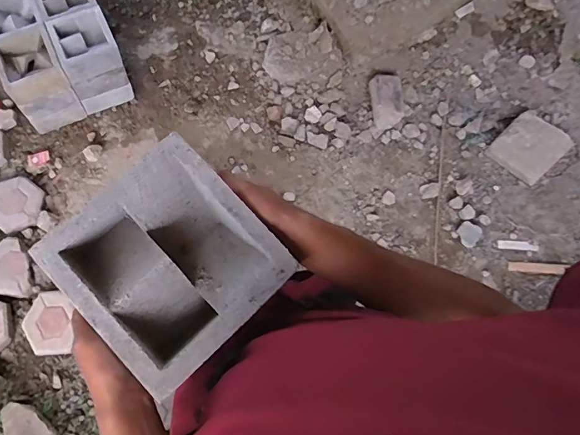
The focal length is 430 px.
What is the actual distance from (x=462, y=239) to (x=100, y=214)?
1497mm

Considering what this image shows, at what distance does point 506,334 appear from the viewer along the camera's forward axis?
0.276m

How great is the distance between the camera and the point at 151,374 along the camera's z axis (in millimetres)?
399

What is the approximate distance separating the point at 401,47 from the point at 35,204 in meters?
1.514

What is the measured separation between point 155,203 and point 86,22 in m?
1.283

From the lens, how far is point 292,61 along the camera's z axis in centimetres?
174.2

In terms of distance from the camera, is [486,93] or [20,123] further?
[486,93]

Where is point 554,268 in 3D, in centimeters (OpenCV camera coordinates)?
(89.2, 17.6, 165.0)

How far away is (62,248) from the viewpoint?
0.403 metres

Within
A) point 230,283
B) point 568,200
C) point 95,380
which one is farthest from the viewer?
point 568,200

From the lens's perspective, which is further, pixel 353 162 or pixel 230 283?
pixel 353 162

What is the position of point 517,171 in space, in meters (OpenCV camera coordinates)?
(0.826, -0.170, 1.763)

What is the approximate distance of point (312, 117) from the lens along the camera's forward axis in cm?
174.1

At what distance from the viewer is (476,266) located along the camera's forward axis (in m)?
1.663

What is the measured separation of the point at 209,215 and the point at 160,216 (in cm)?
6.0

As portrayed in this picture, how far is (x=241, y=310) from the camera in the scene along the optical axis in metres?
0.433

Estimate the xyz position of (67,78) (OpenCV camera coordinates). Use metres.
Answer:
(-0.772, -0.482, 1.389)

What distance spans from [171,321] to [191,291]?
0.041m

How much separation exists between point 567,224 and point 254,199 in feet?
5.190

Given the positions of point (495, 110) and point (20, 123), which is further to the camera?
point (495, 110)

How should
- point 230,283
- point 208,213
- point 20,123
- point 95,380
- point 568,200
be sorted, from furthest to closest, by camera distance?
point 568,200 > point 20,123 > point 208,213 > point 230,283 > point 95,380

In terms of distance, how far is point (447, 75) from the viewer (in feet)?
6.061

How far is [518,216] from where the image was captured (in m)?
1.722
